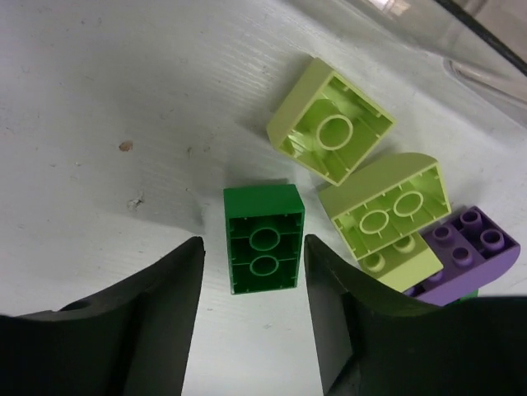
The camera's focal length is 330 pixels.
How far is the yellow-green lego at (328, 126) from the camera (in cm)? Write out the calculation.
True size ~ 3.5 cm
Edge pixels: (287, 95), (365, 155)
Size in pixels = sqrt((365 - 287)**2 + (155 - 95)**2) = 98 px
Distance from the camera = focal length * true size / size in pixels = 330 * 3.5 / 98 = 11.8 cm
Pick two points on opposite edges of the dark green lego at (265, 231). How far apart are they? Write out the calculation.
True size ~ 4.8 cm
Edge pixels: (262, 186), (270, 290)
Size in pixels = sqrt((270 - 262)**2 + (290 - 186)**2) = 104 px
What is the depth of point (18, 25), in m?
0.098
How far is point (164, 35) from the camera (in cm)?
10.5
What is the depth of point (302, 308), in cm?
20.5
